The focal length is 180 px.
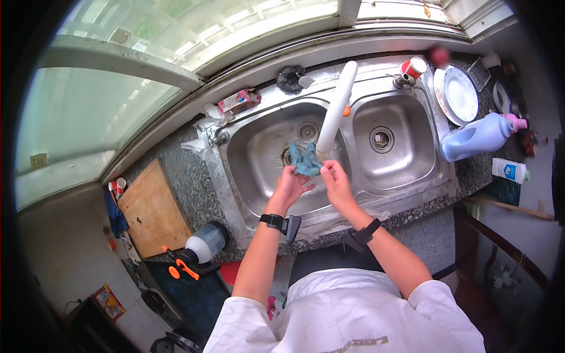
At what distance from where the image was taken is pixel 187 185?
0.637 m

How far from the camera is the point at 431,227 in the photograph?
3.973ft

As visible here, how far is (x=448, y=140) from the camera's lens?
1.303ft

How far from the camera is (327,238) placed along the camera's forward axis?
59.4 cm

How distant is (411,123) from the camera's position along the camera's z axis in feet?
1.867

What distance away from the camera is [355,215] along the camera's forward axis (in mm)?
389

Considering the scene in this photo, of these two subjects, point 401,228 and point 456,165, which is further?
point 401,228

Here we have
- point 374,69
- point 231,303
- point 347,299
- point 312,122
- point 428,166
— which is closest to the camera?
point 231,303

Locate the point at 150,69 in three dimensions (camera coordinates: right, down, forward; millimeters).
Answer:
(-303, -238, 240)

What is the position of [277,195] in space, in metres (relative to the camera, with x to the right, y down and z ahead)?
(-0.036, 0.038, 0.466)

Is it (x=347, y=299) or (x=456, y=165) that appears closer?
(x=347, y=299)

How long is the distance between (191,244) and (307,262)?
0.415 meters

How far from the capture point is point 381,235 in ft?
1.180

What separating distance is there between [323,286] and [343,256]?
197mm

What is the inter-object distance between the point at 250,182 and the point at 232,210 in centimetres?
14.0

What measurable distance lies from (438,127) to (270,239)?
25.22 inches

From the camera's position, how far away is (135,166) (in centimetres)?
65.2

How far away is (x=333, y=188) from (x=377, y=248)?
0.588ft

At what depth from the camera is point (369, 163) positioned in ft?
2.189

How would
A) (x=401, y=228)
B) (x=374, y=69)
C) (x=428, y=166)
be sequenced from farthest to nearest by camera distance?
(x=401, y=228) → (x=428, y=166) → (x=374, y=69)

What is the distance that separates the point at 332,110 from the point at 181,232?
0.765 meters

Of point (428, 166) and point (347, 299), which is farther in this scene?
point (428, 166)

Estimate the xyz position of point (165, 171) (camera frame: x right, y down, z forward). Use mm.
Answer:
(-535, -40, 634)
